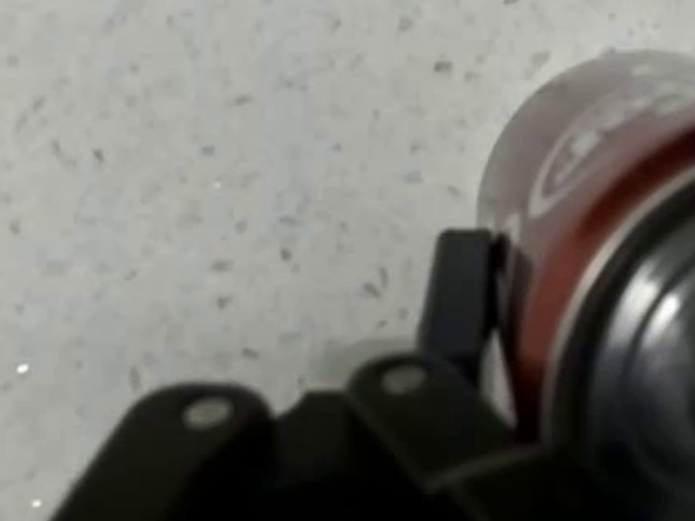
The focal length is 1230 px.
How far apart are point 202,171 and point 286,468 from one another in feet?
0.329

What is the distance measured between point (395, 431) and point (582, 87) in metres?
0.085

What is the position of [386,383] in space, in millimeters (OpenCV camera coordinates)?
(4, 12, 124)

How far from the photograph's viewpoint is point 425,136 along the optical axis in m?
0.208

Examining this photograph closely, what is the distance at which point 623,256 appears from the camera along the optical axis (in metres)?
0.122

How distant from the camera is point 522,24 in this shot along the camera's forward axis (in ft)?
0.667

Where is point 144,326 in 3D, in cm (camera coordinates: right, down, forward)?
(-3.4, 1.1, 21.7)

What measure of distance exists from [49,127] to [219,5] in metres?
0.035

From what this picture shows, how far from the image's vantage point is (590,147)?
0.145 m

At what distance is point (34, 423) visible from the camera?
22.1cm

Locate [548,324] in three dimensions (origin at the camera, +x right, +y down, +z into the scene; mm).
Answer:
(21, 7, 126)

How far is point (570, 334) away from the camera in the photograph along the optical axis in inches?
4.87

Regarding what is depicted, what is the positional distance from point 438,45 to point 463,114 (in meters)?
0.012

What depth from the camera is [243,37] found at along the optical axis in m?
0.206

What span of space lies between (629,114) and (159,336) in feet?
0.331

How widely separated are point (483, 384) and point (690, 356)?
2.5 cm

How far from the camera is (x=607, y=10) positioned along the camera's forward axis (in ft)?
0.663

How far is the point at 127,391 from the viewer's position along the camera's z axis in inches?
8.63
